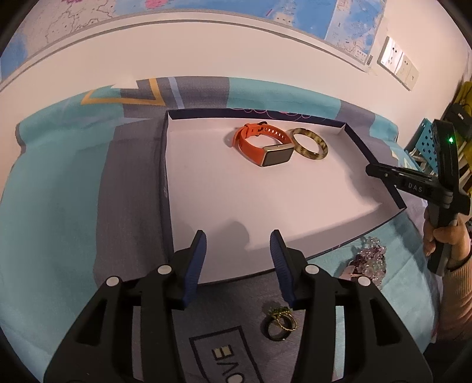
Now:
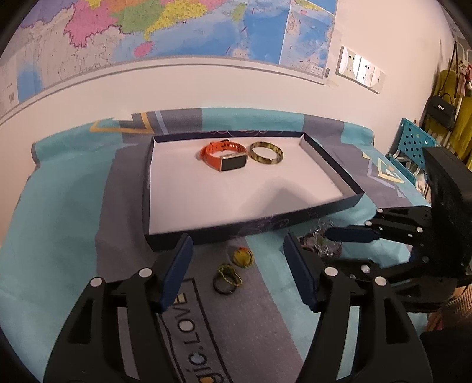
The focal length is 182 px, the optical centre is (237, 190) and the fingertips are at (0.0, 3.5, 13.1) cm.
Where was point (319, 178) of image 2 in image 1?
[362, 180]
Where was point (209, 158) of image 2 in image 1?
[246, 147]
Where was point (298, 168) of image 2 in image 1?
[342, 165]
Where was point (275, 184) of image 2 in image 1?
[324, 188]
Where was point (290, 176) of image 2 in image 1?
[336, 177]
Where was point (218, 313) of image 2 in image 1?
[269, 361]
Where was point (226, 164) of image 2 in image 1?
[270, 158]
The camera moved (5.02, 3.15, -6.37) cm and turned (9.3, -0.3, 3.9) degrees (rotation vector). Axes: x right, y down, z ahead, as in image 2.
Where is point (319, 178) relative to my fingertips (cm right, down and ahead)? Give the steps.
In image 1: (362, 180)
Lens distortion: too large to triangulate
Depth by eye ~ 29.1 cm
Right of the camera ~ 14.2 cm
Down from the camera ~ -2.0 cm
From the fingertips = (right, down, depth) - fingertips = (14.2, -2.0, 29.1) - (0.0, 3.5, 13.1) = (14.2, -5.5, 16.0) cm
Between the fingers? no
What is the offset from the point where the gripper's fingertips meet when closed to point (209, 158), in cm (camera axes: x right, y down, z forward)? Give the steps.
In image 1: (246, 147)
Lens distortion: small
Without the rotation = (246, 147) rotated by (-9.3, 0.3, -3.9) degrees = (245, 177)
Shift in x = 245 - 209 = 36 px
Pixels from centre = 245 - 237 = 8 px
Depth = (focal length * move right - pixels from centre * move ahead) / shift = (182 * 5.02 - 8 * (-6.37)) / 36 = (913.64 - (-50.96)) / 36 = 964.6 / 36 = 26.8 cm
Right of the camera = (x - centre x) * depth / focal length = (209 - 237) * 26.8 / 182 = -4.1 cm
Down from the camera = (y - centre y) * depth / focal length = (158 - 190) * 26.8 / 182 = -4.7 cm
From the fingertips = (right, down, depth) - fingertips = (-4.1, -4.7, 26.8) - (0.0, 3.5, 13.1) = (-4.1, -8.2, 13.7) cm
Between the fingers? no
